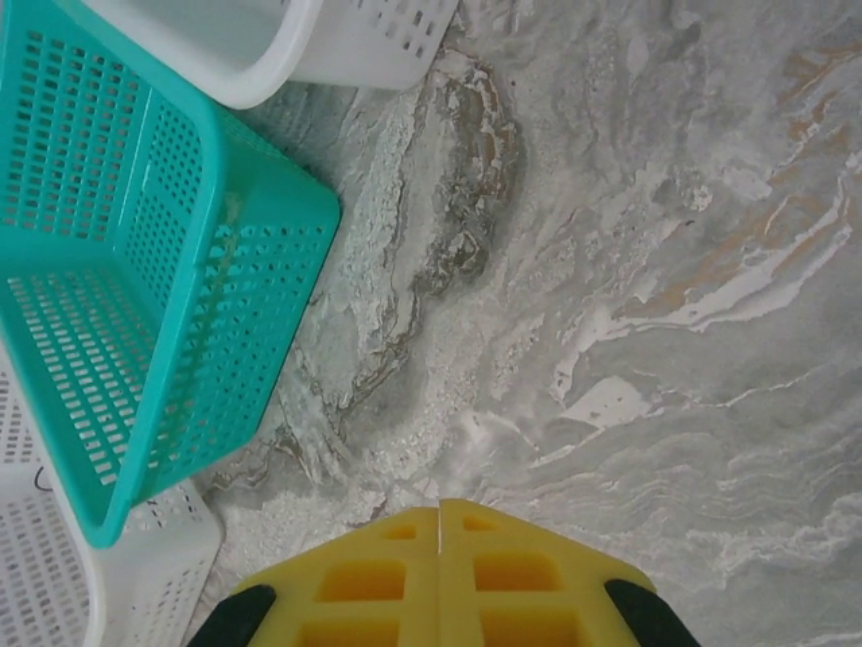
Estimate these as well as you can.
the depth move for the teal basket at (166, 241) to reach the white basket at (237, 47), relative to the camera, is closer
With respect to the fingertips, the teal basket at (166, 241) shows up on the left side of the frame.
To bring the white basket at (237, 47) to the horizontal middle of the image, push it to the right.
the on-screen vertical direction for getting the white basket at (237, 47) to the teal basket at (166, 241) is down
